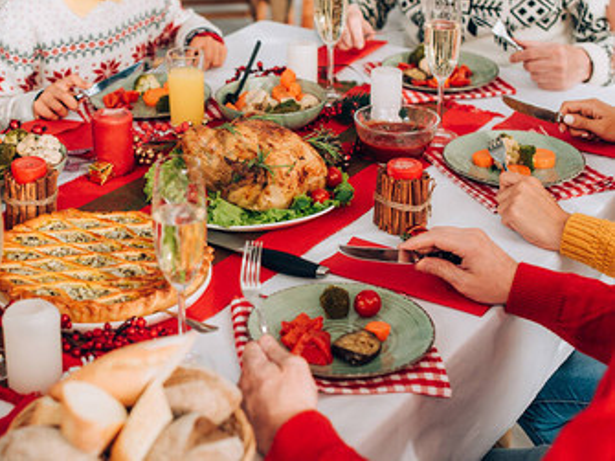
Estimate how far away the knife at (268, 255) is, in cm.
145.2
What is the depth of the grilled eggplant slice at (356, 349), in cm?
122.2
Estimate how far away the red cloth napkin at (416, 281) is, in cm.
144.8
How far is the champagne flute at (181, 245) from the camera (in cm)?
119.3
